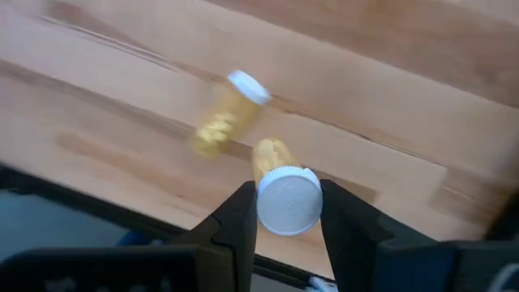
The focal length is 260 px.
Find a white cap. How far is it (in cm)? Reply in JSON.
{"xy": [289, 186], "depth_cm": 10.1}
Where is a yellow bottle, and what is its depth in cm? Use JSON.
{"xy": [246, 93], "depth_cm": 17.0}
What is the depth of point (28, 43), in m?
0.20
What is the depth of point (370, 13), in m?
0.17
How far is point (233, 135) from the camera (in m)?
0.21
